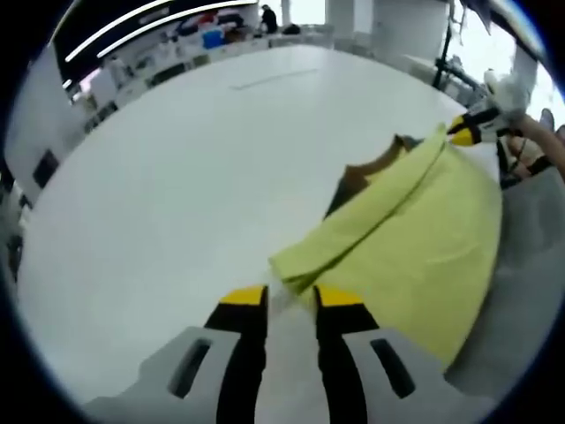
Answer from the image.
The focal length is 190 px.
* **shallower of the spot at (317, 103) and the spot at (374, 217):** the spot at (374, 217)
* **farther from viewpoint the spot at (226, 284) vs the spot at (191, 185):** the spot at (191, 185)
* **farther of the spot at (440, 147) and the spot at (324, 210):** the spot at (440, 147)
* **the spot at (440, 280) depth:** 12.0 centimetres
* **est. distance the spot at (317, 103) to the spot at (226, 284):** 31.5 centimetres
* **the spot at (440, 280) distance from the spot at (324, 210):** 13.4 centimetres
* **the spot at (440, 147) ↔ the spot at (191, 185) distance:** 36.6 centimetres
